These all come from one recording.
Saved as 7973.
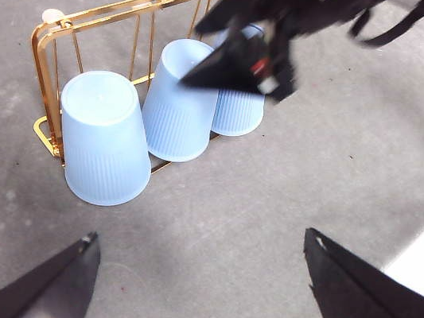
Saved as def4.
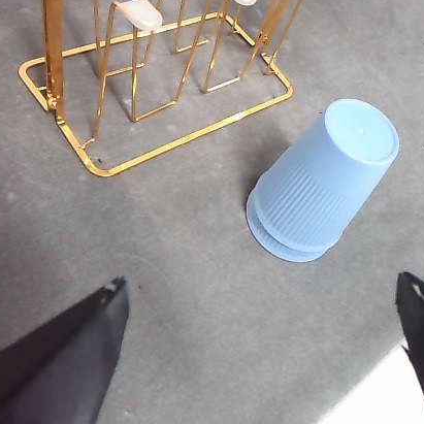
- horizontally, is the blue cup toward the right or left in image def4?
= right
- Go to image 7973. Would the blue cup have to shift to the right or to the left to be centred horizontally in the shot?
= right
